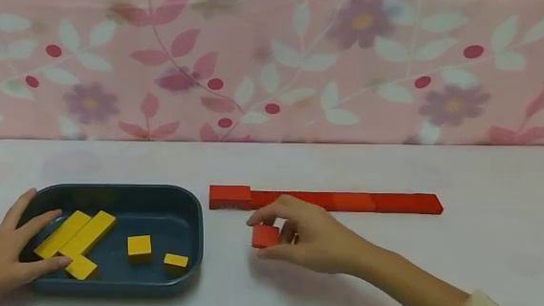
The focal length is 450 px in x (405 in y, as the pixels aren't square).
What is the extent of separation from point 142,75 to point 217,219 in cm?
26.7

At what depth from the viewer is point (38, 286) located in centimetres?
54.0

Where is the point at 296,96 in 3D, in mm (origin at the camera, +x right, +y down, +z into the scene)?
(37, -100, 738)

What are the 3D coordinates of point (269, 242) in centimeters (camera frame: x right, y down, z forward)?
(-0.6, 12.1, 57.2)

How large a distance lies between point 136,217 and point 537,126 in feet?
2.195

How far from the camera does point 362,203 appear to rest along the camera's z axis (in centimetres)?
70.3

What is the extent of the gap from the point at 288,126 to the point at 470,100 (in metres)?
0.274

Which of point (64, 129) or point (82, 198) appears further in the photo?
point (64, 129)

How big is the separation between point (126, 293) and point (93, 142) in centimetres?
32.2

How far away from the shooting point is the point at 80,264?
53.5 cm

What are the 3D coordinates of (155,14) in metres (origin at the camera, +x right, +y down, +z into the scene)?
(-0.154, -0.211, 0.583)

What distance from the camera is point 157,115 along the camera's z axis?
731 millimetres

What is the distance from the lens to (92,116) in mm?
717

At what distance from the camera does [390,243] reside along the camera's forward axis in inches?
25.39

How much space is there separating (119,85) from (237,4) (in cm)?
23.2

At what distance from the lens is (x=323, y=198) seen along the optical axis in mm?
709

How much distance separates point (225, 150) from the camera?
30.62 inches

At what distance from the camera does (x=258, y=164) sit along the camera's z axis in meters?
0.751

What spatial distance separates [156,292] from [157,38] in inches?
15.03
